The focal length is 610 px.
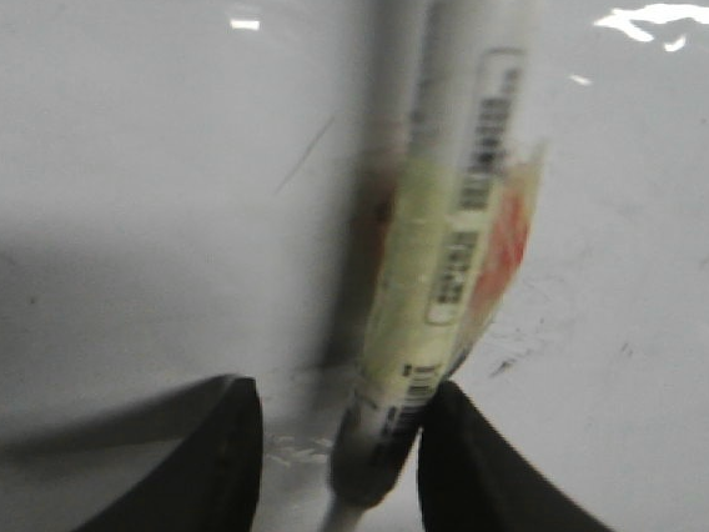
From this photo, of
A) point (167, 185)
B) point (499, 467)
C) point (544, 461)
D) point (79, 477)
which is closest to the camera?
point (499, 467)

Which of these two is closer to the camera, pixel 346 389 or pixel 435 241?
pixel 435 241

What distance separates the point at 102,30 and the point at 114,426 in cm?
7.8

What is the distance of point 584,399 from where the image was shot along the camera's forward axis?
0.159 m

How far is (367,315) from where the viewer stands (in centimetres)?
13.0

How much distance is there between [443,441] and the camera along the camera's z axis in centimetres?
9.9

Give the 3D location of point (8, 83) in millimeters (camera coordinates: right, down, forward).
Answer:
(-52, -28, 92)

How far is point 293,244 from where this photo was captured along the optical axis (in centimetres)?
11.7

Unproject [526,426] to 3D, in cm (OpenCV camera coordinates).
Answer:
(4.4, 4.1, 15.9)

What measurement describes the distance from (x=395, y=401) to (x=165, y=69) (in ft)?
0.217

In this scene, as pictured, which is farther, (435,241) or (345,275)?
(345,275)

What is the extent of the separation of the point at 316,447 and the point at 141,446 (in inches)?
1.52

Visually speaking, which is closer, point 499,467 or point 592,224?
point 499,467

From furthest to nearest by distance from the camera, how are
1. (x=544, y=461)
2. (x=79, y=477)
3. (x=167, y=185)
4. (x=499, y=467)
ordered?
(x=544, y=461), (x=79, y=477), (x=167, y=185), (x=499, y=467)

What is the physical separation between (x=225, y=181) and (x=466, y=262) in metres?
0.045

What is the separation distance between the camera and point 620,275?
0.466 ft

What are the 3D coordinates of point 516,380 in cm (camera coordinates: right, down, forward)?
(3.9, 2.7, 15.0)

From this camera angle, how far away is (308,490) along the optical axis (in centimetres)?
15.1

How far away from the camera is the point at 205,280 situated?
117 millimetres

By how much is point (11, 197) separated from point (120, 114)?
0.023 metres

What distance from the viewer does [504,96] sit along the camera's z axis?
0.299 ft

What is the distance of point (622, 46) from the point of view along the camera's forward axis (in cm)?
11.4

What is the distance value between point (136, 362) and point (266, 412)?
0.031m
